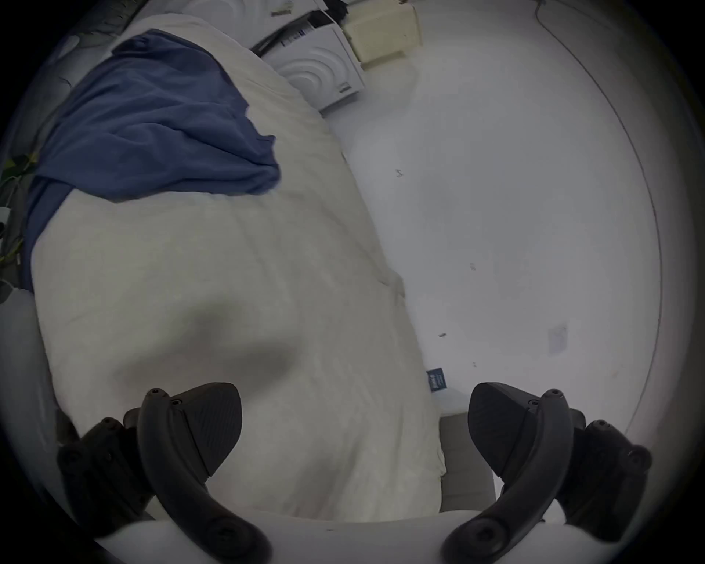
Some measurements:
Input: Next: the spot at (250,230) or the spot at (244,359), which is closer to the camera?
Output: spot at (244,359)
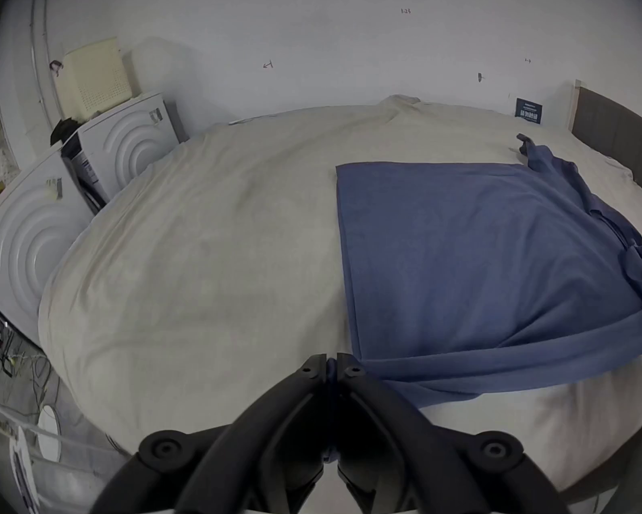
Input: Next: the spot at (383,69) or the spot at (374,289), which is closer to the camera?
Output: spot at (374,289)
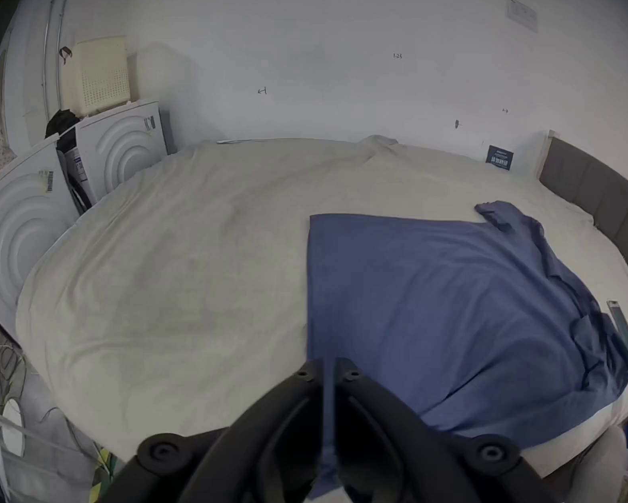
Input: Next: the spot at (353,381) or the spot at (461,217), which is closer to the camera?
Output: spot at (353,381)
